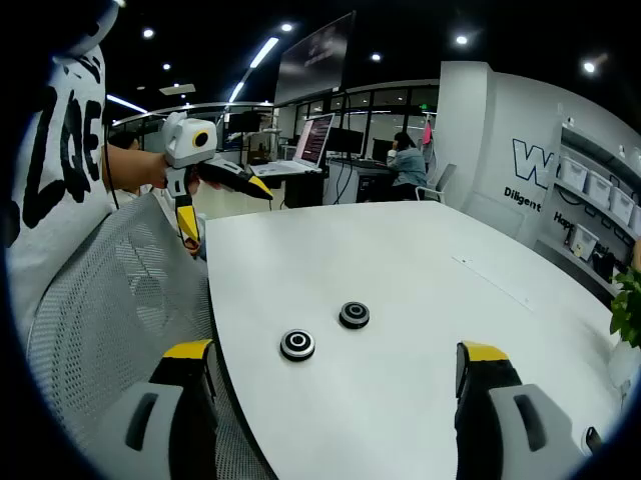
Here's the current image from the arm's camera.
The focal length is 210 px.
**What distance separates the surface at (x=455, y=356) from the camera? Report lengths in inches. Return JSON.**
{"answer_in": 9.5}

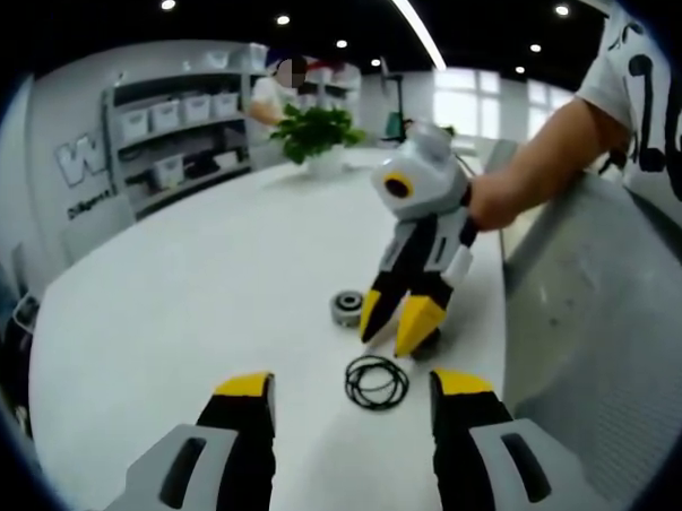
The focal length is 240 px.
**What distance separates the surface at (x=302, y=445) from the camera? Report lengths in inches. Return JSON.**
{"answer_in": 5.3}

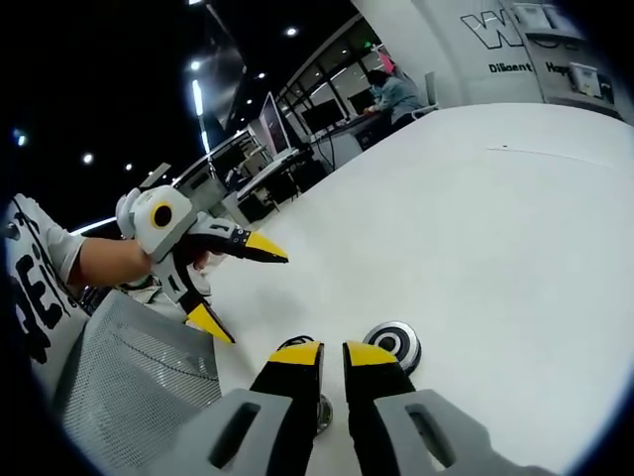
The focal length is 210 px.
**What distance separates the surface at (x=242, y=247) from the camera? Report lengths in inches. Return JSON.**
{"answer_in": 8.2}

